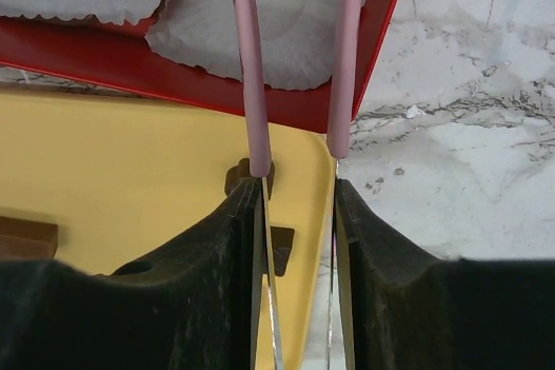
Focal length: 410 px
Which way should the chocolate near <6, 237> slide to get farther from the centre of the photo, right or left?
Left.

From which side should air be blown at the yellow tray near <120, 171> to move it away from the photo's middle, right or left?
Right.

